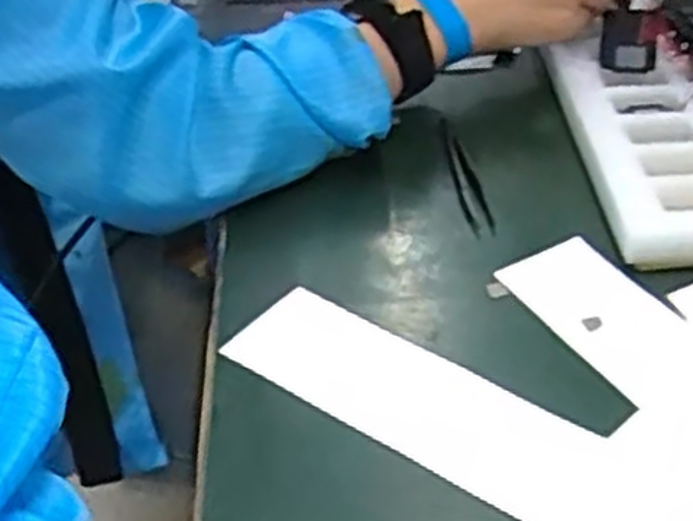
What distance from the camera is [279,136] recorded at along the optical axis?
56.3 centimetres

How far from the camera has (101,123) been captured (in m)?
0.528

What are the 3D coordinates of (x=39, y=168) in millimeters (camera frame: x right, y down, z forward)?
(-163, -50, 554)

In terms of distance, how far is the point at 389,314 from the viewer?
1.668ft

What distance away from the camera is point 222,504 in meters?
0.418

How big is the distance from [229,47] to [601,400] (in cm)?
28.6

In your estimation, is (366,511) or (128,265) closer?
(366,511)

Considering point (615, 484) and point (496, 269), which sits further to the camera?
point (496, 269)

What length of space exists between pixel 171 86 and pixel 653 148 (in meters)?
0.276

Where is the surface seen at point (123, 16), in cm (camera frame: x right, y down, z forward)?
(-12.3, -13.7, 56.5)

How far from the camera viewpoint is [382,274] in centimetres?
53.5

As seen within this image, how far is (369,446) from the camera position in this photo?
0.440m

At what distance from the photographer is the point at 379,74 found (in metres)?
0.578

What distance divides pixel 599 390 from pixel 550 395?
24 mm

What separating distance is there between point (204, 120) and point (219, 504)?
21.7 cm

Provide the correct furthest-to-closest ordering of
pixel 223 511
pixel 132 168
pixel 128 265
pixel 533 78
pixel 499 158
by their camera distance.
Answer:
pixel 128 265 → pixel 533 78 → pixel 499 158 → pixel 132 168 → pixel 223 511

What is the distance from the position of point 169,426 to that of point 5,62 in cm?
33.3

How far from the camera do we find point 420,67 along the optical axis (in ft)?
2.074

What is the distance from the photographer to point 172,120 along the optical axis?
0.536 meters

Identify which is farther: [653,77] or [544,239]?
[653,77]

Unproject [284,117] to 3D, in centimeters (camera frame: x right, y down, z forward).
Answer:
(-3.5, -8.1, 56.7)

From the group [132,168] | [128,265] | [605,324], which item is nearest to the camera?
[605,324]

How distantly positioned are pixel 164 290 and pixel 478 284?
0.346 meters
